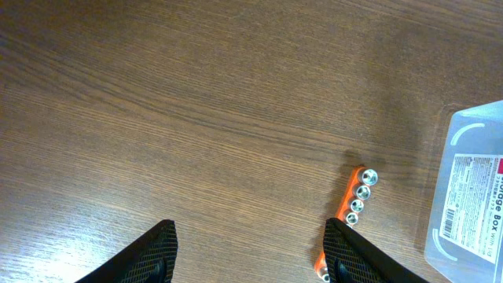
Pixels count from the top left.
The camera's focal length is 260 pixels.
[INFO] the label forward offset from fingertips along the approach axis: 8.1 centimetres.
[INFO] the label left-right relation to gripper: Right.
